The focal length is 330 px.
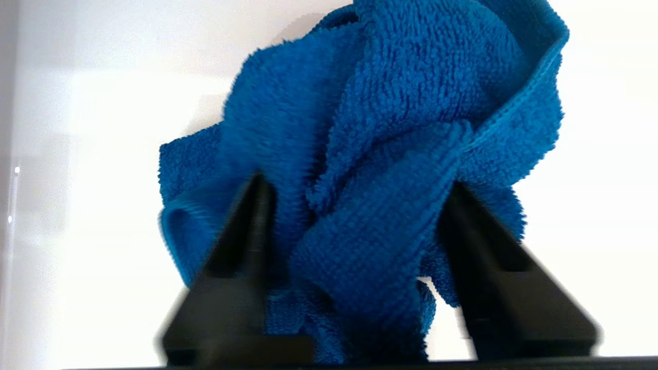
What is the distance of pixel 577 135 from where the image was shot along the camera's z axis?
0.552 ft

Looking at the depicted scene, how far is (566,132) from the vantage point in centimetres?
16.8

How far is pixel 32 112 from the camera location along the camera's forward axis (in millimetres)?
149

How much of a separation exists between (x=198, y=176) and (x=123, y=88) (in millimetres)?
72

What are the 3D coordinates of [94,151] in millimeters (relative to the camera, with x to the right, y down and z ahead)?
(-108, -16, 150)

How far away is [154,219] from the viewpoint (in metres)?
0.15

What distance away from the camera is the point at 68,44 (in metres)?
0.15

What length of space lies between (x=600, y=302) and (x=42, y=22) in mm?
308

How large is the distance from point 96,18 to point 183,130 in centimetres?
6.5

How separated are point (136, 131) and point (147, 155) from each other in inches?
0.48

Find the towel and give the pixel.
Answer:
[390, 128]

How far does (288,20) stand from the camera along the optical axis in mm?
159

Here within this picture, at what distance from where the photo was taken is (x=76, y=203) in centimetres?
14.9

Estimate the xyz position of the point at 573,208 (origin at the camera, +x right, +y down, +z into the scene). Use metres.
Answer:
(0.124, 0.012, 0.168)

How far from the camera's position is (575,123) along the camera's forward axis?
168 millimetres
